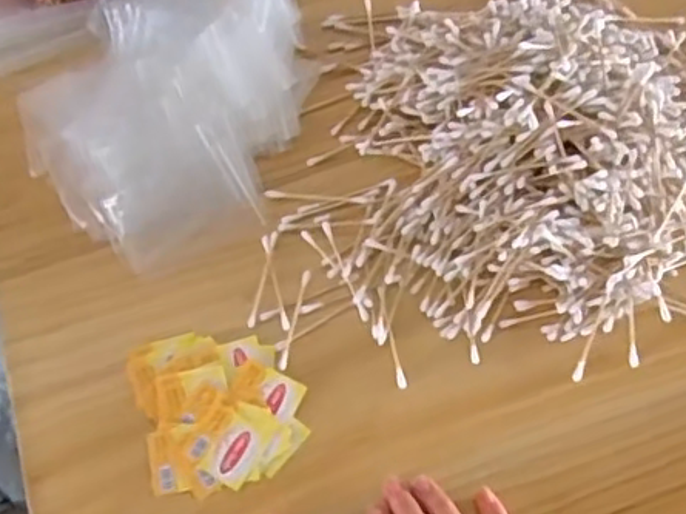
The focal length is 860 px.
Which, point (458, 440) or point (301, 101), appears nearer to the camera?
point (458, 440)

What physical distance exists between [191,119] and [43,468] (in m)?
0.256

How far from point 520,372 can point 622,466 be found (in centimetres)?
8.7

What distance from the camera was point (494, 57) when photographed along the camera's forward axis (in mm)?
603

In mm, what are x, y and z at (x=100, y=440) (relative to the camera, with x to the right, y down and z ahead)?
(-150, 115, 532)

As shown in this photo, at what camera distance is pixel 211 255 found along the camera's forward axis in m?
0.594

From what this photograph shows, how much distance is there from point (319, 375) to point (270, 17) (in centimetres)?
28.3

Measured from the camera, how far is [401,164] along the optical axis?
62.2 centimetres

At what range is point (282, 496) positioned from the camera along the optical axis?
0.514m

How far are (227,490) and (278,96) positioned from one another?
280 millimetres

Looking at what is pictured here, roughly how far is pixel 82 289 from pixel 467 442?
27.2cm

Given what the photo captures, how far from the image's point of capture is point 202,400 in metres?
0.534

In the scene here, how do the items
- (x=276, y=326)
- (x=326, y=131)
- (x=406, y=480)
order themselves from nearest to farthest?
(x=406, y=480) → (x=276, y=326) → (x=326, y=131)

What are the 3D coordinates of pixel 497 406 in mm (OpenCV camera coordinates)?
(99, 96, 544)

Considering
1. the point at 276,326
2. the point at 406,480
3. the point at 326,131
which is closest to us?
the point at 406,480

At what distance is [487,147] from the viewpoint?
0.587 metres

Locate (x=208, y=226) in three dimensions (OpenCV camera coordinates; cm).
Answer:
(-9.2, -2.1, 59.8)

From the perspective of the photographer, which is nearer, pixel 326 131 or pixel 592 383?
pixel 592 383

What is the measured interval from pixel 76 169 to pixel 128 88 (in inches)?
2.79

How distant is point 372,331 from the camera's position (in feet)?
1.858

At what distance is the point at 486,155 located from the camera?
0.588 meters

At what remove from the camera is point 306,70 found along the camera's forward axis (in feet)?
2.163

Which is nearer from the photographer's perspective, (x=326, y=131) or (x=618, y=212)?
(x=618, y=212)
